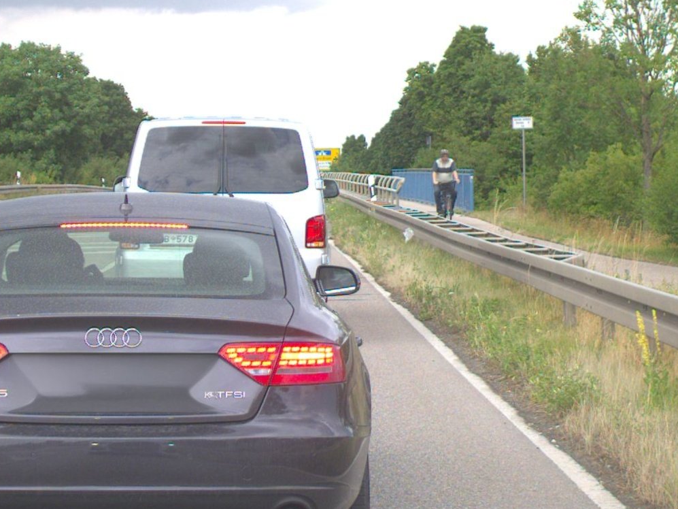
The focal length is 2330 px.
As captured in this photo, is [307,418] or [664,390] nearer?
[307,418]

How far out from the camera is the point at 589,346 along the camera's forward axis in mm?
16488

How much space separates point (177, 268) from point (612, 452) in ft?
15.7

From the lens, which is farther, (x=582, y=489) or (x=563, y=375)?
(x=563, y=375)

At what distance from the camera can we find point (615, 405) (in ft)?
44.1

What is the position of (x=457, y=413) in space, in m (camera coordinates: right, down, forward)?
(0.73, 0.98, 14.51)

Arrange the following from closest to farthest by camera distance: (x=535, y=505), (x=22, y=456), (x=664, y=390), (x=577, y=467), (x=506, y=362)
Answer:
(x=22, y=456)
(x=535, y=505)
(x=577, y=467)
(x=664, y=390)
(x=506, y=362)

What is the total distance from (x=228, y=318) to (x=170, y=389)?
30 centimetres

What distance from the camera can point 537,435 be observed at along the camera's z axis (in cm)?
1330

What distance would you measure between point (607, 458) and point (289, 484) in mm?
4692

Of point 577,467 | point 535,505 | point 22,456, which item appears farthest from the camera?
point 577,467

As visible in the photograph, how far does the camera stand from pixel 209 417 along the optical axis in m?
7.67

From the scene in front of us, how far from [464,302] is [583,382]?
943 centimetres

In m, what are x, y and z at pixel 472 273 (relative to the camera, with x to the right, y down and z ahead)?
(1.59, 0.23, 27.91)

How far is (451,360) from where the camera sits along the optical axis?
60.7ft

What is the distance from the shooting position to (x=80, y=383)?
25.5 feet

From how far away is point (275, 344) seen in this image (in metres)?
7.74

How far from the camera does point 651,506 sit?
1038 cm

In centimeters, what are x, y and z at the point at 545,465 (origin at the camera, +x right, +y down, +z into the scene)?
(105, 107, 1191)

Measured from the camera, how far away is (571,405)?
1373 cm

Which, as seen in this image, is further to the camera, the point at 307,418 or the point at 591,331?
the point at 591,331

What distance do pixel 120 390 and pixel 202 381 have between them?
0.27m

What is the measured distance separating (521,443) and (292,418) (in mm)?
5438
